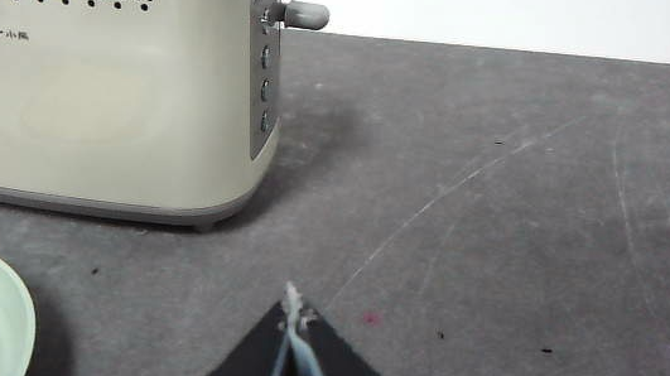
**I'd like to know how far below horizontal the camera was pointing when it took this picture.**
about 31°

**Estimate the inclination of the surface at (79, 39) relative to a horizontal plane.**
about 90°

